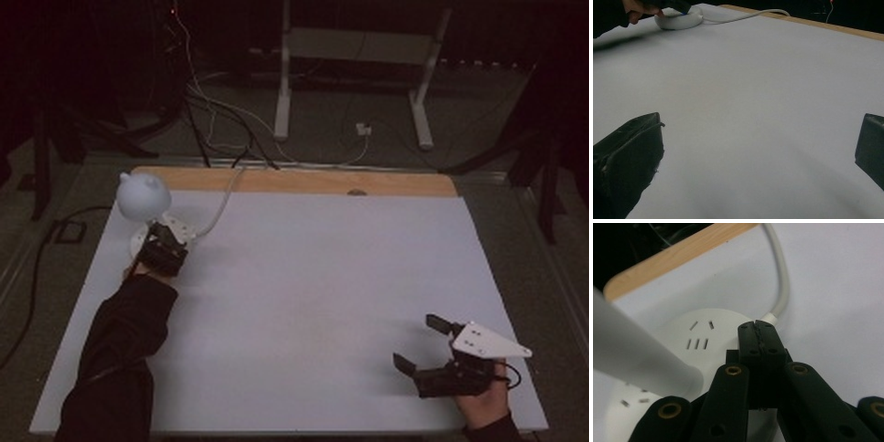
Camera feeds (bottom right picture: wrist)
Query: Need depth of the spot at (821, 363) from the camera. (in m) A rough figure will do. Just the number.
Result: 0.13
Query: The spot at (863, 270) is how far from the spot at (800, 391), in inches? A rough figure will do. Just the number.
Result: 5
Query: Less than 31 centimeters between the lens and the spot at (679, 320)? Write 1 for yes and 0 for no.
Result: 1
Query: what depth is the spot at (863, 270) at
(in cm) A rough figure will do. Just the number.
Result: 15
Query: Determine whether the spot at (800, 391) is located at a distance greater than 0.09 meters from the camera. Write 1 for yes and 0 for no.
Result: 0
